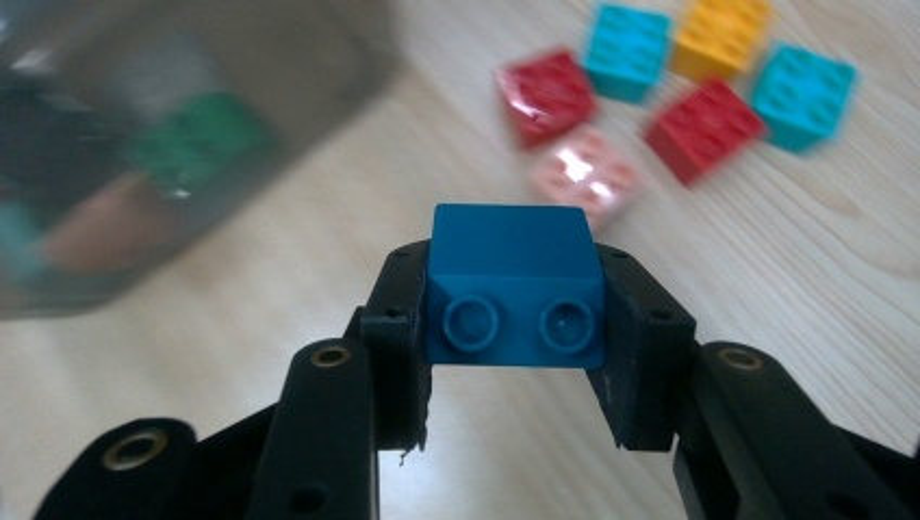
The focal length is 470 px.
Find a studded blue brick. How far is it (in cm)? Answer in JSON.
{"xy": [803, 89], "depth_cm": 18.3}
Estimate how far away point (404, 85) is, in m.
0.215
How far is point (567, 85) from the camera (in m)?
0.188
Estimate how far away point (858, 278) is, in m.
0.186
